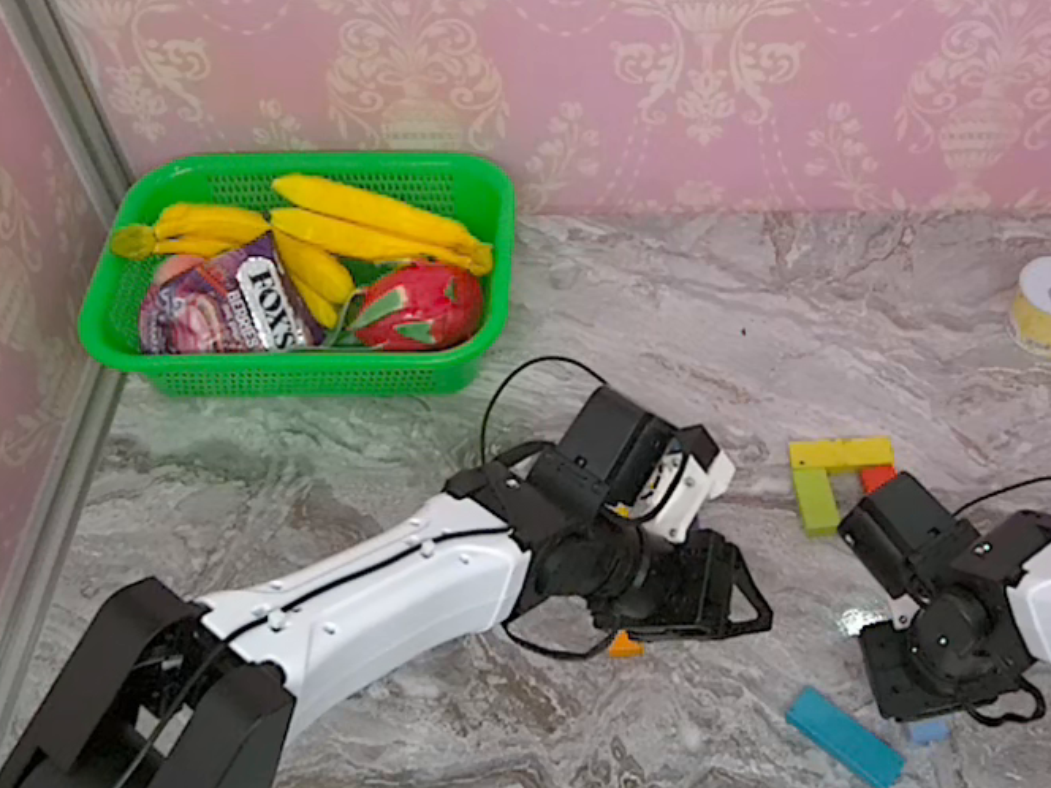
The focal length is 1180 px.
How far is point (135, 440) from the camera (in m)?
1.075
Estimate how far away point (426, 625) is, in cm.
57.3
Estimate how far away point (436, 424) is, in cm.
107.6
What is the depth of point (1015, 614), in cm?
64.2
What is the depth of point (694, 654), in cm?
93.6
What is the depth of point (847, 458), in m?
1.041
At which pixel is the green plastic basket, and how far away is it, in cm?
(114, 309), 107.2 cm
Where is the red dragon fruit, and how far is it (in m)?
(412, 306), 1.048 m
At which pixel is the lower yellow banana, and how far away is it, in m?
(322, 287), 1.113 m
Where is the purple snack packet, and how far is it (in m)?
(246, 303), 1.074 m
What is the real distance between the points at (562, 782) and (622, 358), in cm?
40.4
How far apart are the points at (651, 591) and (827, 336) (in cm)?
45.9
